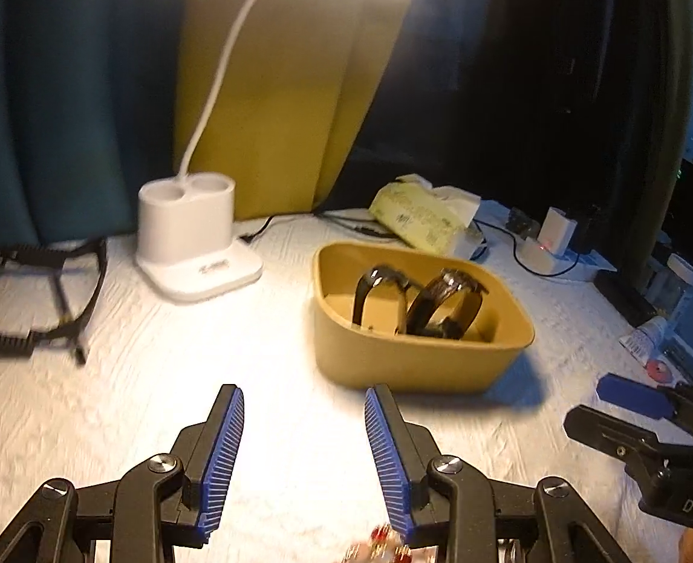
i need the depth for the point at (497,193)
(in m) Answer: From the viewpoint of this photo, the point at (497,193) is 0.801 m away.
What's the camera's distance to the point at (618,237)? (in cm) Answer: The point at (618,237) has a depth from the camera of 85.2 cm.
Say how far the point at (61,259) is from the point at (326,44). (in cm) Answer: Taking depth into account, the point at (61,259) and the point at (326,44) are 31.8 cm apart.
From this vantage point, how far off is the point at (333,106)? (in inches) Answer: Measured from the camera, the point at (333,106) is 14.7 in away.
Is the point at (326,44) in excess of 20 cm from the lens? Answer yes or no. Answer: Yes
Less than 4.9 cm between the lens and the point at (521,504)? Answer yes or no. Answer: No
